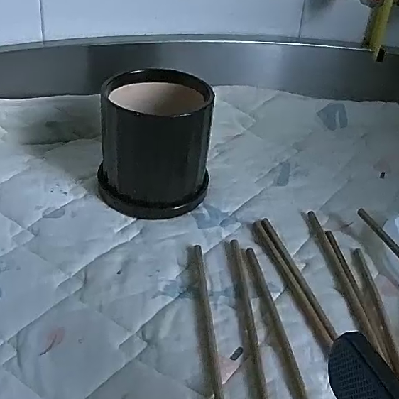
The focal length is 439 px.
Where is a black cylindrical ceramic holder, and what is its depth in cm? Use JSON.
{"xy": [155, 151], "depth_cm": 37.3}
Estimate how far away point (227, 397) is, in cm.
27.8
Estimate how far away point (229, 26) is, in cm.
51.1
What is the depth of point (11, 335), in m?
0.311
